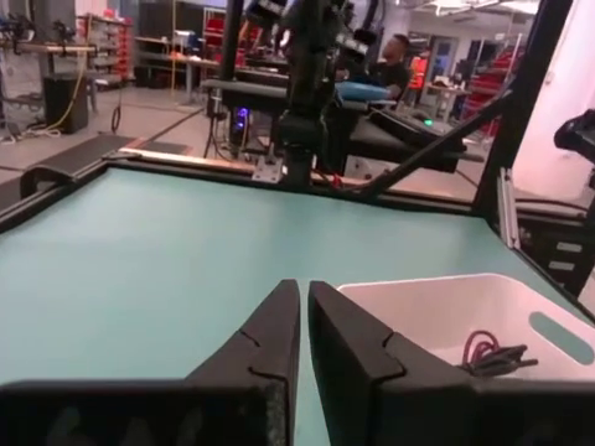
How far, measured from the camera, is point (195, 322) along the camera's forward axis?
15.29 inches

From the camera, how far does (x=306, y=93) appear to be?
0.675 m

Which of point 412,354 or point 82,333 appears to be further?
point 82,333

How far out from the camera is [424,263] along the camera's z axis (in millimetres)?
579

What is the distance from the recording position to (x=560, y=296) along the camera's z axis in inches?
21.57

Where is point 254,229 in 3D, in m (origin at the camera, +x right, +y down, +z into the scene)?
(-0.065, 0.010, 0.596)

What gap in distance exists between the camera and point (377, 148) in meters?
1.146

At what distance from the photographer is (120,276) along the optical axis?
43.9 centimetres

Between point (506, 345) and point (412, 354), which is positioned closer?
point (412, 354)

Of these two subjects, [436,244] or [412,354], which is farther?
[436,244]

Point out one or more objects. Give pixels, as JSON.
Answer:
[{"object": "cables", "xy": [496, 357]}]

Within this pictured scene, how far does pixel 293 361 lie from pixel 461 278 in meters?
0.372

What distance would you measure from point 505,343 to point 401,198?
1.376 ft

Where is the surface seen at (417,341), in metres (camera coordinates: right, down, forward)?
(0.116, 0.116, 0.400)

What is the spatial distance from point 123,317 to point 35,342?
7.6 cm

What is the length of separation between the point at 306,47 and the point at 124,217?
36.3 centimetres

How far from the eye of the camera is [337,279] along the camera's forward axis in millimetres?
502

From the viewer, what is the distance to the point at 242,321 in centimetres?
40.1
